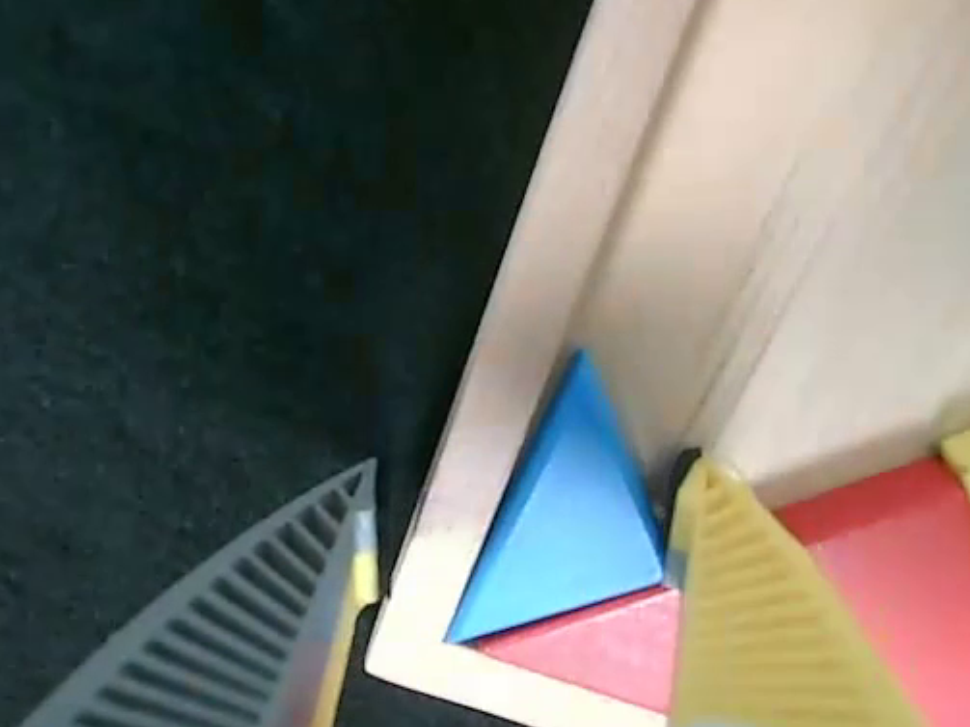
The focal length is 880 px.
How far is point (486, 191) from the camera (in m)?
0.102
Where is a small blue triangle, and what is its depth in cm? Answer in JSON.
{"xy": [573, 542], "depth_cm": 11.8}
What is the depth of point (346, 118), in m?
0.100
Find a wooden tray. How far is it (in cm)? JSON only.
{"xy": [791, 220], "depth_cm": 10.1}
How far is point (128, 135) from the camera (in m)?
0.102
